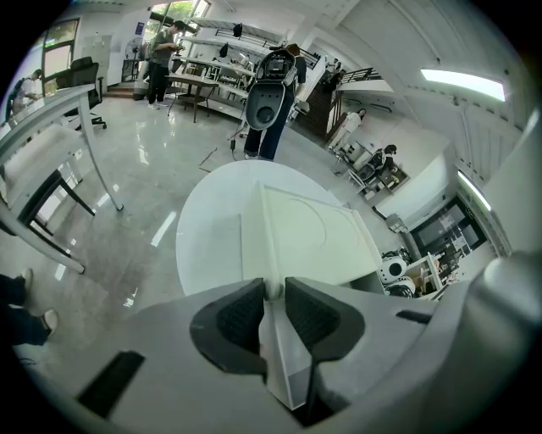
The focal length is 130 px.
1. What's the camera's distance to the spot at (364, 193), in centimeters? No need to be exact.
approx. 340 cm
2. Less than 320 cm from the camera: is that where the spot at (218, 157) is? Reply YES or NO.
YES
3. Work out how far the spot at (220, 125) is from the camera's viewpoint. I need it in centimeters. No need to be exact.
approx. 186 cm
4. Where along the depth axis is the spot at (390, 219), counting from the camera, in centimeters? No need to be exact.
approx. 295 cm
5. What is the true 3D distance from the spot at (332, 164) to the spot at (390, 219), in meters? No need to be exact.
approx. 2.37 m
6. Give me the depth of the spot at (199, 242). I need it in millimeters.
approx. 164 mm
